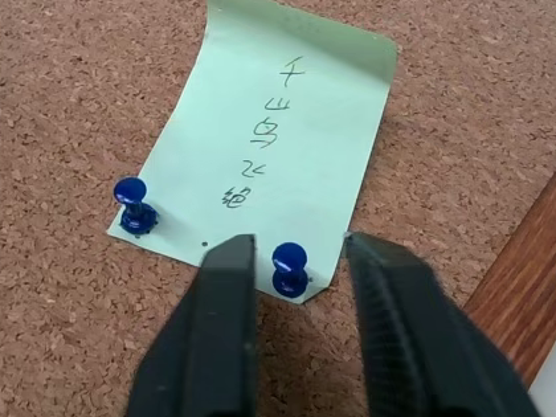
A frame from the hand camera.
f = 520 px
shallower of the surface at x=114, y=381 and the surface at x=179, y=133: The surface at x=114, y=381
shallower of the surface at x=171, y=269 and the green note at x=274, y=138: The surface at x=171, y=269
d(the green note at x=274, y=138, the surface at x=507, y=174): 7 cm
camera-to-surface at x=507, y=174 distance: 15 cm
distance camera to the surface at x=450, y=92: 16 cm
